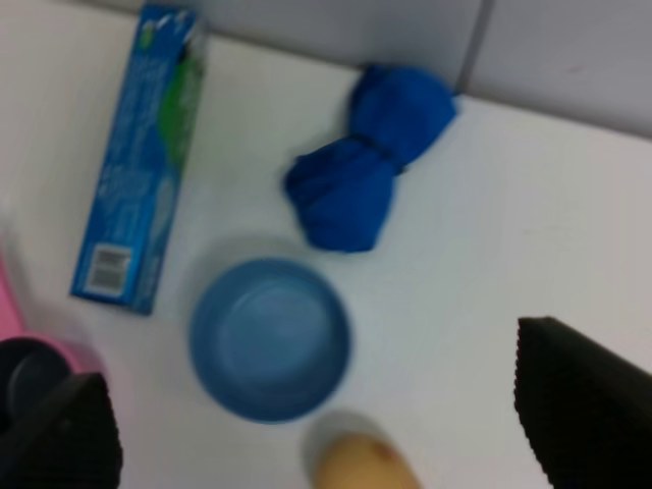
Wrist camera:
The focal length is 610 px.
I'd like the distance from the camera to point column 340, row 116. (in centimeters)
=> The camera is 48.7 centimeters from point column 340, row 116.
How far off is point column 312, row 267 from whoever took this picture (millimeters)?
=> It's 458 millimeters away.
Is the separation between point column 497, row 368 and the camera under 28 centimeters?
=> no
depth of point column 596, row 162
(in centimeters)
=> Maybe 45.1 centimeters.
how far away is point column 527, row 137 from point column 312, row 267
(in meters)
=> They're about 0.189 meters apart.
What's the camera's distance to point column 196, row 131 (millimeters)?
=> 499 millimeters, roughly.
